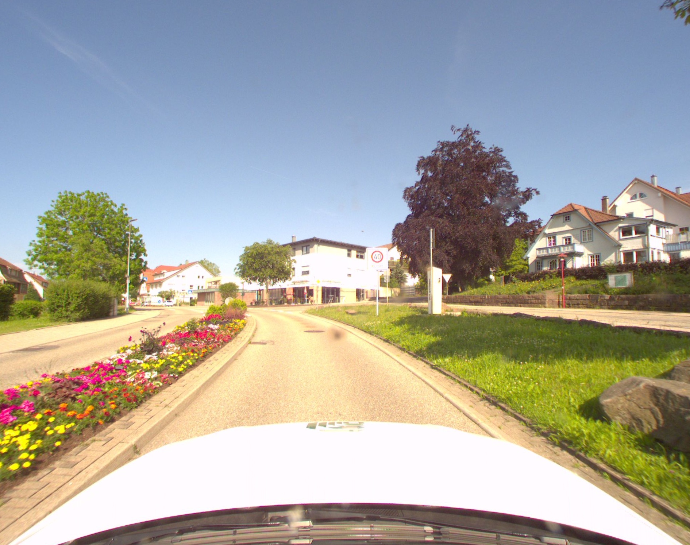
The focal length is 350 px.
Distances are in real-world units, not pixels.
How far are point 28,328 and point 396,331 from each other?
15.1 meters

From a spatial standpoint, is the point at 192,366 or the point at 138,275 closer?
the point at 192,366

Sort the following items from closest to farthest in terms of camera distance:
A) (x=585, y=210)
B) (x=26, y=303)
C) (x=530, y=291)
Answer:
(x=530, y=291)
(x=26, y=303)
(x=585, y=210)

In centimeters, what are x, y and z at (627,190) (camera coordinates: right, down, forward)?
(3915, -1118, 5147)

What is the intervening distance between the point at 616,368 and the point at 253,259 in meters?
40.3

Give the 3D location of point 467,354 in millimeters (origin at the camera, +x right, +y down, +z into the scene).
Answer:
(2260, 1509, 6585)

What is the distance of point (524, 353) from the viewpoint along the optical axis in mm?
6129

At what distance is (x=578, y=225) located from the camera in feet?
134

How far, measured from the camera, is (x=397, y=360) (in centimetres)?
747

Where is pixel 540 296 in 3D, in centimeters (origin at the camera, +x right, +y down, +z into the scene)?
(1342, 165, 2490)

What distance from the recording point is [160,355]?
625cm

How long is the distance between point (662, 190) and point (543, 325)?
5559 centimetres

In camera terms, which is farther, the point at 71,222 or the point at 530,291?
the point at 71,222

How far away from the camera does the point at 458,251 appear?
37.4 m

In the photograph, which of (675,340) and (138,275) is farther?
(138,275)

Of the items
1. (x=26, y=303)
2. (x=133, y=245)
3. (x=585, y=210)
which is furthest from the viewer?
(x=585, y=210)

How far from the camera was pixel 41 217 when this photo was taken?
3202 cm

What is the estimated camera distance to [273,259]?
137 feet

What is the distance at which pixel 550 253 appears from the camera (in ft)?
142

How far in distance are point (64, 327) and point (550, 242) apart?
47.1 m

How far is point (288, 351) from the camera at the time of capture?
29.4 feet

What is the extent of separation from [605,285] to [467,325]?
1953cm

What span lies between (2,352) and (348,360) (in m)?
9.69
